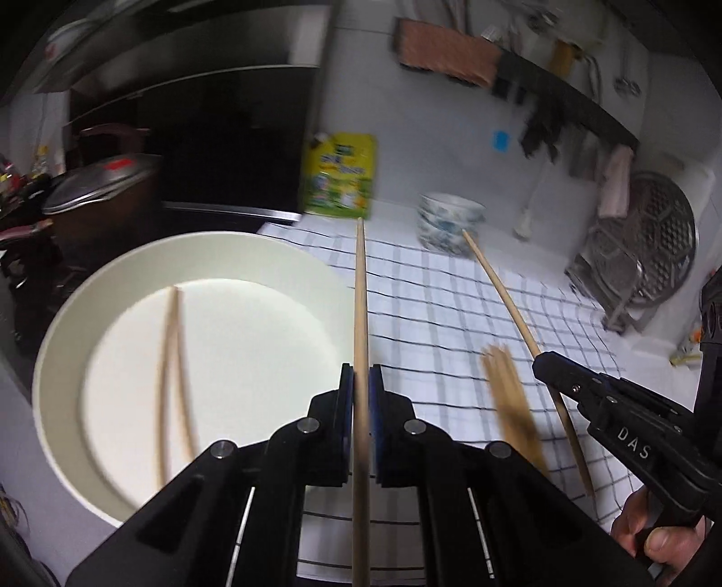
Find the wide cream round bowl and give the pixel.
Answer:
(63, 361)

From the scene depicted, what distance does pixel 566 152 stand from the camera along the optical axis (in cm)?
40.5

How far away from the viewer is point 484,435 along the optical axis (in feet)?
0.74

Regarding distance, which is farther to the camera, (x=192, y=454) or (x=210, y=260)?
(x=210, y=260)

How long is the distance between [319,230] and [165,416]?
369mm

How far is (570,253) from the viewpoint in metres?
0.55

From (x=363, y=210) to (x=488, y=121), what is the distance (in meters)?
0.32

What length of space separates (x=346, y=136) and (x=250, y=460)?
1.810ft

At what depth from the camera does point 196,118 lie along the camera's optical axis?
0.38 meters

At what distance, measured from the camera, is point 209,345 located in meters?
0.23

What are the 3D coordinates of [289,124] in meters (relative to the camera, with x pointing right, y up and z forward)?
(-0.123, 0.308, 0.397)

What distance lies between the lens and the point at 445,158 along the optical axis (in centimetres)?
48.0

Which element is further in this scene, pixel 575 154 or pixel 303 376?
pixel 575 154

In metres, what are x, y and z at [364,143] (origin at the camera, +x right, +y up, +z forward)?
(0.008, 0.311, 0.478)

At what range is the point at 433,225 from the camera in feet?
1.45

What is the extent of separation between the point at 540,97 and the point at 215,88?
1.957 feet

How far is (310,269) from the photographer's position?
26.2 cm

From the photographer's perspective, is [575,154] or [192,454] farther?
[575,154]
